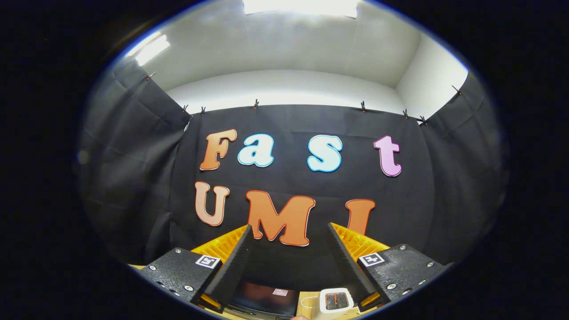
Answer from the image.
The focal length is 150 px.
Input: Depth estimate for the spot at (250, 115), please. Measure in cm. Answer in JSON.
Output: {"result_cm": 92.8}
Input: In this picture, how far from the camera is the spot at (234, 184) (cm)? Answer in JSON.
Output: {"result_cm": 74.1}
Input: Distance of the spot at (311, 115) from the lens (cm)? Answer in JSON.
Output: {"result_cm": 86.4}
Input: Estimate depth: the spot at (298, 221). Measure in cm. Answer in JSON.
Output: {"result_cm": 61.7}
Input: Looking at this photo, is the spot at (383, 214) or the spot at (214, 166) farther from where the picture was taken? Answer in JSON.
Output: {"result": "spot at (214, 166)"}
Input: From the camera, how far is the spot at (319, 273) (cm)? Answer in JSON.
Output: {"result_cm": 50.0}
